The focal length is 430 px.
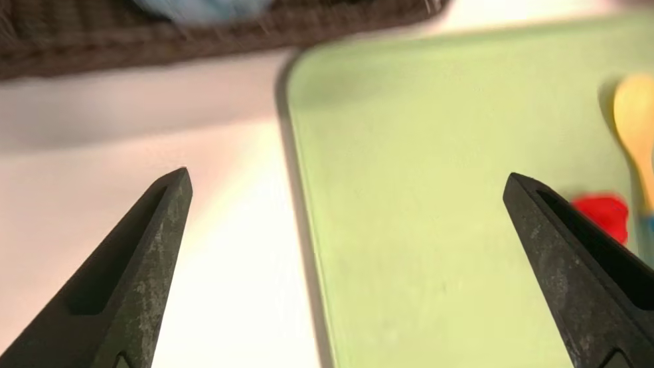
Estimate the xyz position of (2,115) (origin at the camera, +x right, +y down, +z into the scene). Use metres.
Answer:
(-0.215, -0.046, 0.276)

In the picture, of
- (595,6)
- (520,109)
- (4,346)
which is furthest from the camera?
(595,6)

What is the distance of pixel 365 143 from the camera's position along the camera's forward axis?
30.6 cm

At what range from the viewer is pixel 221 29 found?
0.683ft

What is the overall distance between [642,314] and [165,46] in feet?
0.672

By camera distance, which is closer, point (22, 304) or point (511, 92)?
point (22, 304)

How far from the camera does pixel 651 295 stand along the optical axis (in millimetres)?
81

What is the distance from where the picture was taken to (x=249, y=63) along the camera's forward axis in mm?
303

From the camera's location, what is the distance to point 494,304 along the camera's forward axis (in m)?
0.304

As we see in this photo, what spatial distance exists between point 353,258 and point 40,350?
239mm

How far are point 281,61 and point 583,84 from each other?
232mm

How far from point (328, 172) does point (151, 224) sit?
0.210 meters

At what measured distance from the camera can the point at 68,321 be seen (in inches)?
2.74

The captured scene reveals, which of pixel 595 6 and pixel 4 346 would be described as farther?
pixel 595 6

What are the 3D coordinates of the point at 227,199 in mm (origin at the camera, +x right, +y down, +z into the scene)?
(-68, 11, 289)

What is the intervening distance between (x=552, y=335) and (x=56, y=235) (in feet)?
1.139

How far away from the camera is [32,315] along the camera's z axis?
26.2cm

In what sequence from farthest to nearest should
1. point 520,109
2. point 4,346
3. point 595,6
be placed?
point 595,6 → point 520,109 → point 4,346

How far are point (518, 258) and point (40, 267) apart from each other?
32.5cm

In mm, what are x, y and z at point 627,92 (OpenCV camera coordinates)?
(231, -71, 336)

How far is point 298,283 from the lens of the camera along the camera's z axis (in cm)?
28.7

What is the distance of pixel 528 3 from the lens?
34.3cm

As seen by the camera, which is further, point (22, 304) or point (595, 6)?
point (595, 6)
